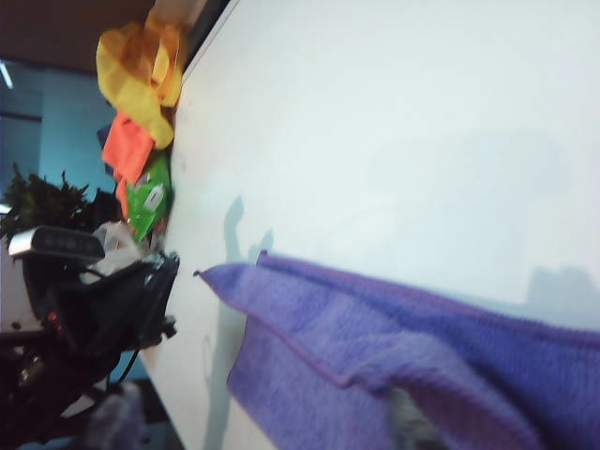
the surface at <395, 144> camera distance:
22 cm.
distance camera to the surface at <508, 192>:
16 cm.
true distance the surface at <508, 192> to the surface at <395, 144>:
7 cm.
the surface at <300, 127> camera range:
32 cm.
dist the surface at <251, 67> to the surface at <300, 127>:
14 cm.
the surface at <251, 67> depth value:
43 cm.
